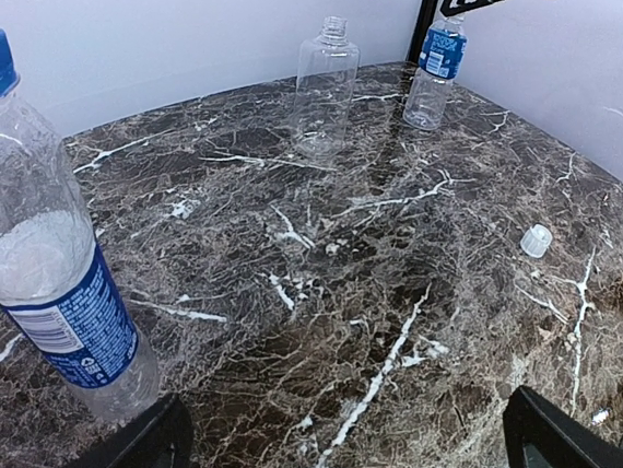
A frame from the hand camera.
**How far would the fingers have to move in a straight line to touch the white cap @ column 538, row 237 (centimeters)?**
36.8 centimetres from the fingertips.

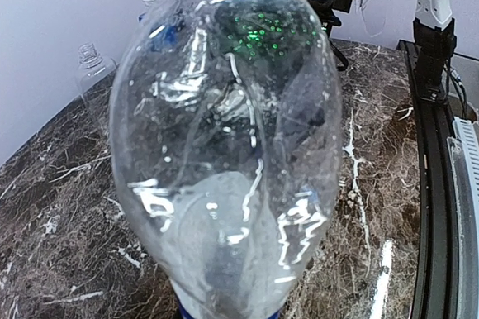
**How far would the fingers have to move in a straight line to touch the bottle @ column 96, row 73 (centimeters)?**
36.7 centimetres from the fingertips.

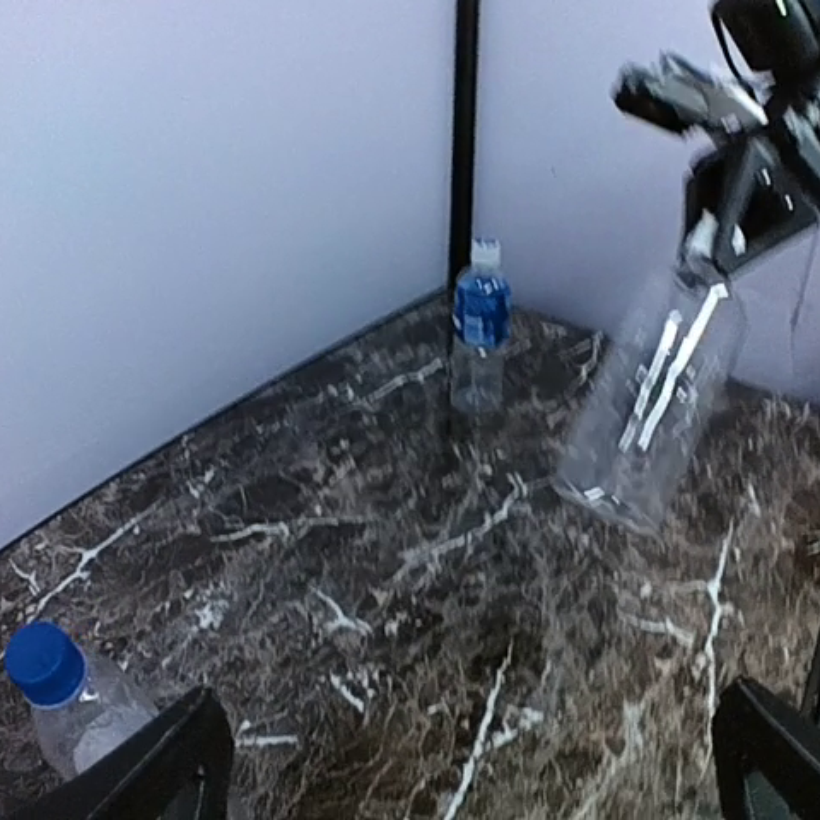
**How far would the fingers have to move in a straight line to touch the blue cap @ column 43, row 661 (centimeters)?**
17.5 centimetres from the fingertips.

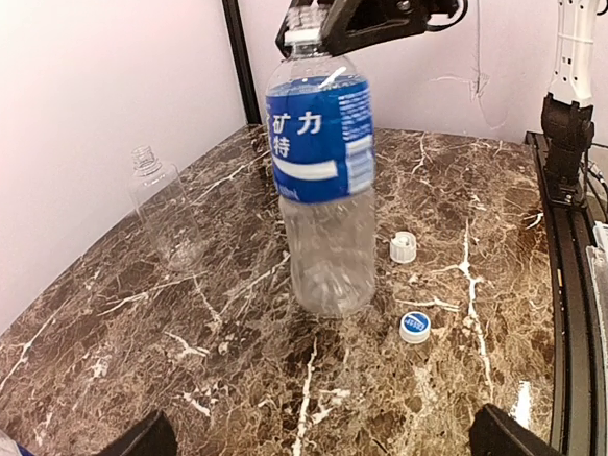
**How far would the fingers have to move in a straight line to touch the white cap @ column 404, row 241 (centimeters)?**
35.1 centimetres from the fingertips.

